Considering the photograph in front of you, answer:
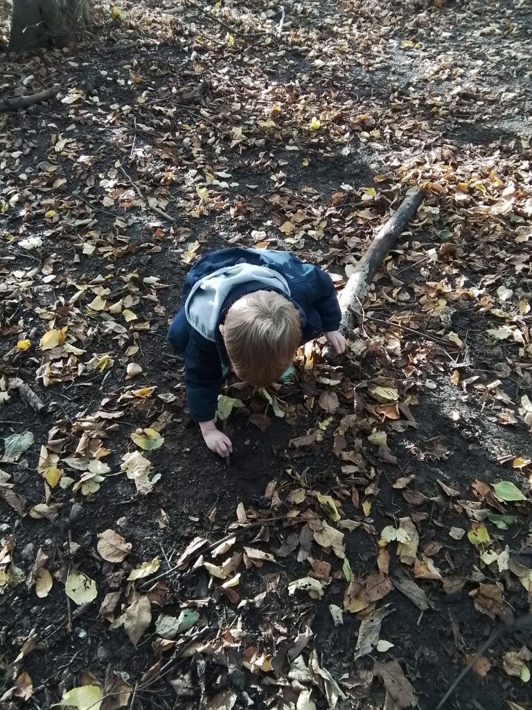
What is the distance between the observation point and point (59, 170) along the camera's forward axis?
4195 millimetres

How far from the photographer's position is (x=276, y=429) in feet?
8.41

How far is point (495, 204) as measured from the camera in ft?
12.4

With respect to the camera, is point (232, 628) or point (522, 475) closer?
point (232, 628)

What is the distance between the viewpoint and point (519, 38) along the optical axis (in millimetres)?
6195

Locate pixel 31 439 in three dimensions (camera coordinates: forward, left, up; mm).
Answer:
(2539, 1275, -458)

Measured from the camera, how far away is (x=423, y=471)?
7.93 ft

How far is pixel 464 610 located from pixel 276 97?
16.6 feet

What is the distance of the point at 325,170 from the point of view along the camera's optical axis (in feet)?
13.9

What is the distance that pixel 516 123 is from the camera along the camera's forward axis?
4.73 meters

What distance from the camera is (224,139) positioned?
4.57 meters

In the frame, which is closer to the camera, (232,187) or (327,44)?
(232,187)

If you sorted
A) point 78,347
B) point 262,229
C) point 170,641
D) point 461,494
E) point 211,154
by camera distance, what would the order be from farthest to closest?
1. point 211,154
2. point 262,229
3. point 78,347
4. point 461,494
5. point 170,641

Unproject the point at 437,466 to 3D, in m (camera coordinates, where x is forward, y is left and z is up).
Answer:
(2.44, -0.90, -0.58)

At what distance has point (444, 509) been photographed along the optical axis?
2.29 m

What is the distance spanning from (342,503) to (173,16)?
7.04m

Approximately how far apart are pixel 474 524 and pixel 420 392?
78cm

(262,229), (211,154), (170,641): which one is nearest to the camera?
(170,641)

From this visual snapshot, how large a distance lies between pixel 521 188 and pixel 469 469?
2727 mm

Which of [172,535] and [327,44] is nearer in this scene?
[172,535]

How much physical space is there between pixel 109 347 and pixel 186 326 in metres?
0.87

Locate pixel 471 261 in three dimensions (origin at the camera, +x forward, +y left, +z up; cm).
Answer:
(343, -151, 69)

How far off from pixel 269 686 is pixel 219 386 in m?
1.29
